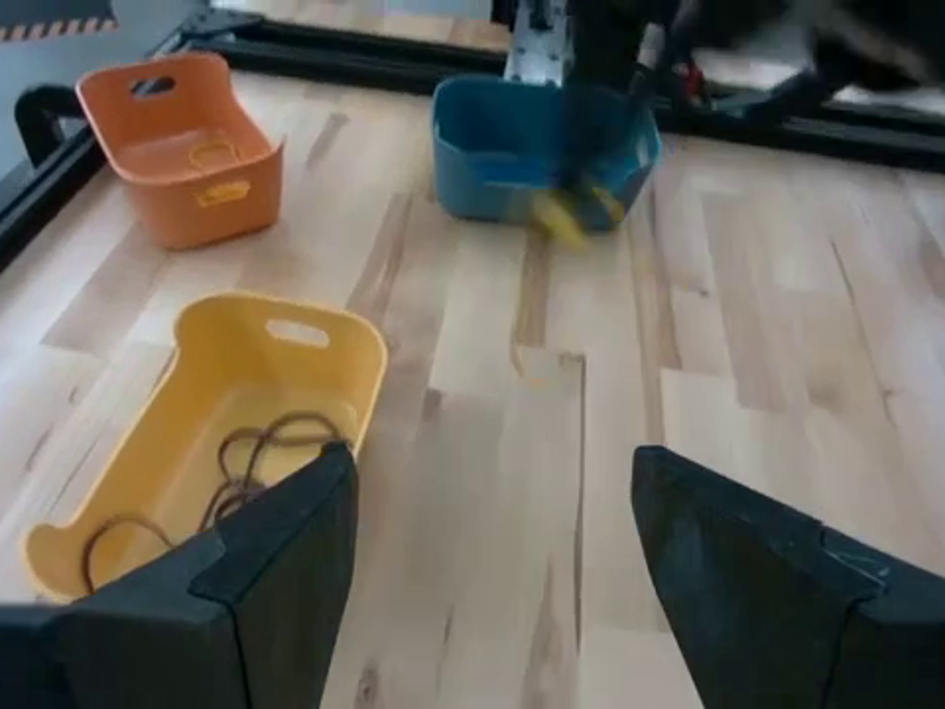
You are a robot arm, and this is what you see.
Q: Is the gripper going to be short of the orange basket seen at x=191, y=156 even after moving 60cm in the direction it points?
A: No.
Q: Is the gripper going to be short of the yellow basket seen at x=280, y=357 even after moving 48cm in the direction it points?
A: No.
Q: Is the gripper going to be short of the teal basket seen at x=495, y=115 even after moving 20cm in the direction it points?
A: Yes.
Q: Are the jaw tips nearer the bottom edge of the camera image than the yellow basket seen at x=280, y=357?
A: Yes.
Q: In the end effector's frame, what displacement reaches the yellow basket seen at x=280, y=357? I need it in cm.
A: left 9.3, down 5.5, forward 21.1
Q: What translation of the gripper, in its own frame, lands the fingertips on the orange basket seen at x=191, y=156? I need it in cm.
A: left 19.8, up 3.7, forward 40.2
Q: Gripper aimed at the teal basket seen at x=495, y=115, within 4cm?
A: No.
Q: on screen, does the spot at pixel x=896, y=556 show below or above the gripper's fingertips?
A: Below.
